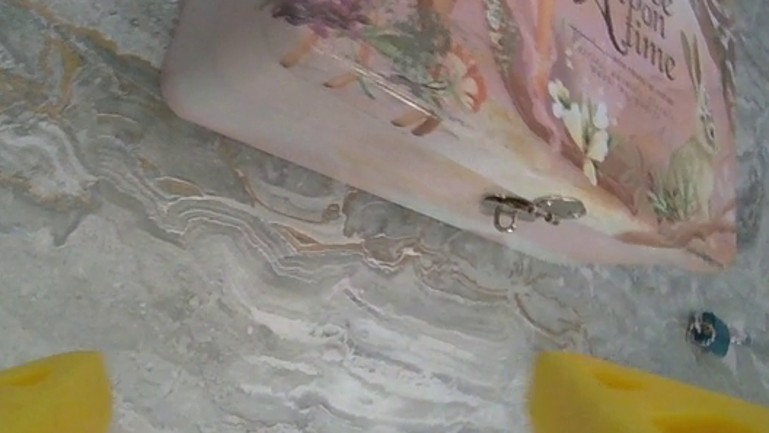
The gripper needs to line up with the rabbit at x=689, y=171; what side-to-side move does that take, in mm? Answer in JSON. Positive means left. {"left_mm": -153}
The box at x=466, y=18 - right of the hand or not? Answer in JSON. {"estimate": true}
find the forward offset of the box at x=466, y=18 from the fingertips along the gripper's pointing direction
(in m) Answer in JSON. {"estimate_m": 0.095}
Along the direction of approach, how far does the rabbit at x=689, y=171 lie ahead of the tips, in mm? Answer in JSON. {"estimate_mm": 143}
